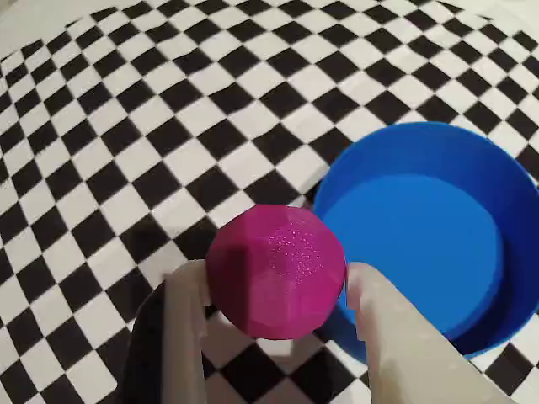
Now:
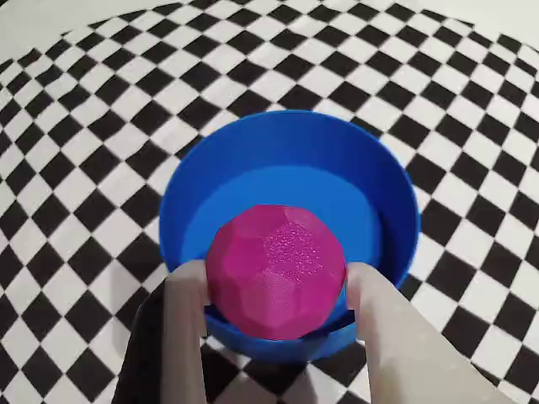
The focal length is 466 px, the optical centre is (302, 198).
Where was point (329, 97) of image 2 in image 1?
[465, 114]
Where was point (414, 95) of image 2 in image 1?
[537, 127]
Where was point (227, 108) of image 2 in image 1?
[365, 106]
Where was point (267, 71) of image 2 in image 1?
[405, 75]
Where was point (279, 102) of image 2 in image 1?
[417, 109]
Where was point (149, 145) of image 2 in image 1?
[280, 128]
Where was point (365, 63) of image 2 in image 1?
[496, 87]
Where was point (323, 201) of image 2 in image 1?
[455, 219]
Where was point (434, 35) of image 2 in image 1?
out of view
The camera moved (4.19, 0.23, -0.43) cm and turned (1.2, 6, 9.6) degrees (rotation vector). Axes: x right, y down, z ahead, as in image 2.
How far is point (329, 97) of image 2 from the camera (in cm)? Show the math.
In image 1: (465, 114)
Lens distortion: too large to triangulate
Depth ≈ 25.9 cm
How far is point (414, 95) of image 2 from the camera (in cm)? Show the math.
In image 1: (537, 127)
Lens distortion: too large to triangulate
Depth ≈ 26.3 cm
